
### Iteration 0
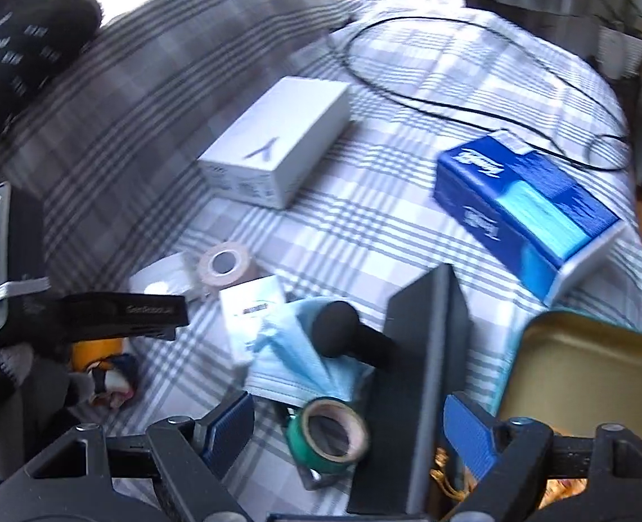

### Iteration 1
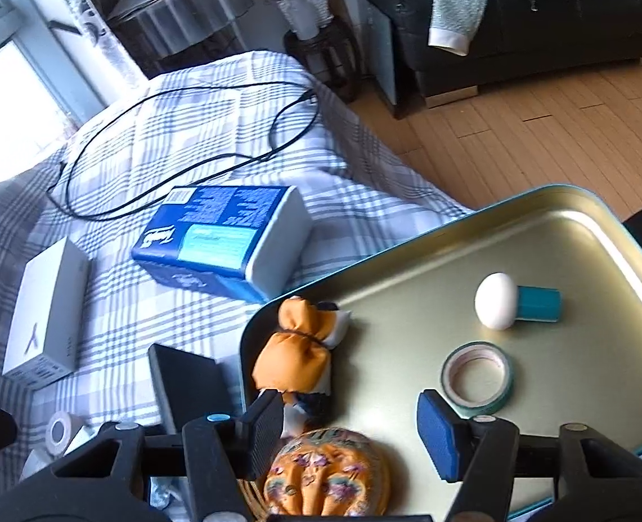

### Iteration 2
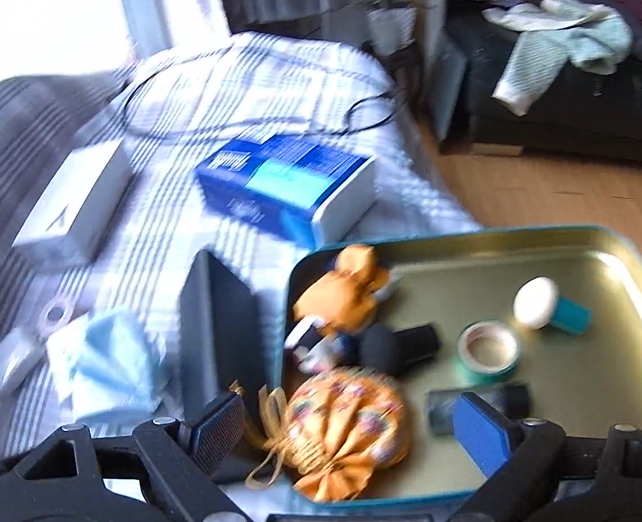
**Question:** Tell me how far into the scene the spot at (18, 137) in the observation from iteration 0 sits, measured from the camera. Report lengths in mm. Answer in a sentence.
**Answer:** Judging by eye, the spot at (18, 137) in the observation from iteration 0 is 293 mm from the camera.

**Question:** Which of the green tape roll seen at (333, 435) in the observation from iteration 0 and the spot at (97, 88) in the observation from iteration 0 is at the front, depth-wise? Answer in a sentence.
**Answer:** Of the green tape roll seen at (333, 435) in the observation from iteration 0 and the spot at (97, 88) in the observation from iteration 0, nearest the camera position is the green tape roll seen at (333, 435) in the observation from iteration 0.

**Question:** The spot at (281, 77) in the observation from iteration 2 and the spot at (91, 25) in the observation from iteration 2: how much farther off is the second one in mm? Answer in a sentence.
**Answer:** Taking the spot at (281, 77) in the observation from iteration 2 as the reference, the spot at (91, 25) in the observation from iteration 2 is farther away by 501 mm.

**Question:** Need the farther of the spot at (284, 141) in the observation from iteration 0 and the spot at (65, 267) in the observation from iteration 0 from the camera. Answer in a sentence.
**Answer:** Between the spot at (284, 141) in the observation from iteration 0 and the spot at (65, 267) in the observation from iteration 0, the greater distance from the camera belongs to the spot at (284, 141) in the observation from iteration 0.

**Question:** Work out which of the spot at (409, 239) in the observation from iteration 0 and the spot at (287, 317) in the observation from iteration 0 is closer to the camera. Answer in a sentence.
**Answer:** Out of the spot at (409, 239) in the observation from iteration 0 and the spot at (287, 317) in the observation from iteration 0, closest to the camera is the spot at (287, 317) in the observation from iteration 0.

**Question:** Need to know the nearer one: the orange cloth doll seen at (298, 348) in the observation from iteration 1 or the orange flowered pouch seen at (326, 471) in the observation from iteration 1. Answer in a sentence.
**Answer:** From the camera's viewpoint, the closer of the orange cloth doll seen at (298, 348) in the observation from iteration 1 and the orange flowered pouch seen at (326, 471) in the observation from iteration 1 is the orange flowered pouch.

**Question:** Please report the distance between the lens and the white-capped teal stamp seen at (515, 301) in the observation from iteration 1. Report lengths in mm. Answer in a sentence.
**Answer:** The z-distance from the camera to the white-capped teal stamp seen at (515, 301) in the observation from iteration 1 is 249 mm.

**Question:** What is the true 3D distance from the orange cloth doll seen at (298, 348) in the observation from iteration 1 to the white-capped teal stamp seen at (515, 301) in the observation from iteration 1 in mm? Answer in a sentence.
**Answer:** The straight-line distance between the orange cloth doll seen at (298, 348) in the observation from iteration 1 and the white-capped teal stamp seen at (515, 301) in the observation from iteration 1 is 148 mm.

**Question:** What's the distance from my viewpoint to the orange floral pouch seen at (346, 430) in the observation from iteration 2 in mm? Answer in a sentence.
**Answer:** In camera coordinates, the orange floral pouch seen at (346, 430) in the observation from iteration 2 has a depth of 223 mm.

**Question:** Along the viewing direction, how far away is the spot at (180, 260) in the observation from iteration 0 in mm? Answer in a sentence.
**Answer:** From the lens, the spot at (180, 260) in the observation from iteration 0 is about 368 mm away.

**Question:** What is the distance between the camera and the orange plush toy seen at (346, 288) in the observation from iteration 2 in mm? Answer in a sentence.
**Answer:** Relative to the camera, the orange plush toy seen at (346, 288) in the observation from iteration 2 sits at a depth of 294 mm.

